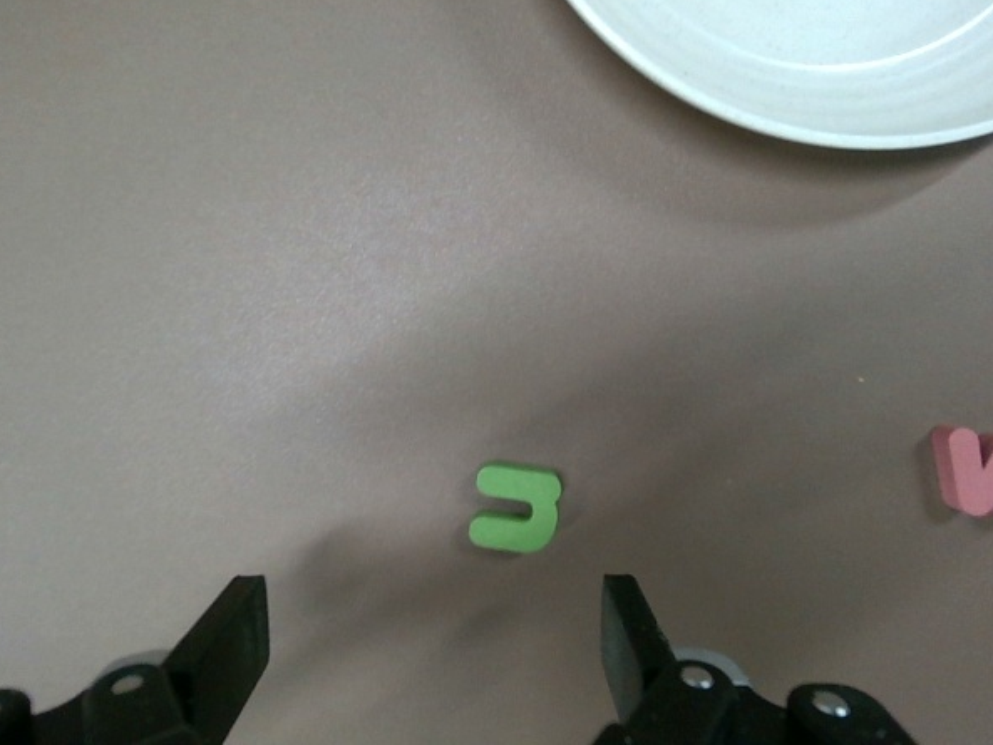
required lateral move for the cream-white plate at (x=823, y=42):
right
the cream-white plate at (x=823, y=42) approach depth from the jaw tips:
1 inch
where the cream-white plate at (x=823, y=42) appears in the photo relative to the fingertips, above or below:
above
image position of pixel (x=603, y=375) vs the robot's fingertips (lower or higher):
higher
